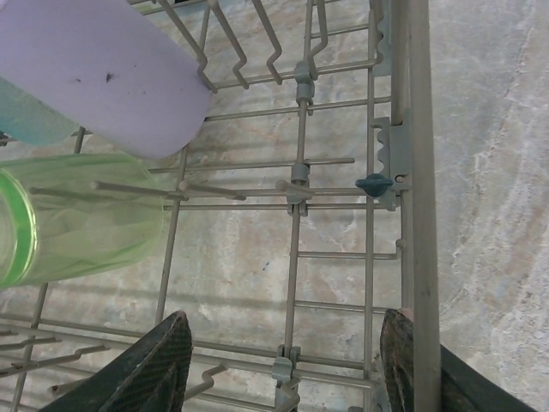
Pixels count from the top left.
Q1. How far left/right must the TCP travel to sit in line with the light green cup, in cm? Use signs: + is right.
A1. -11.5

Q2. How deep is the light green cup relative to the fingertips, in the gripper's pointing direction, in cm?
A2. 8.1

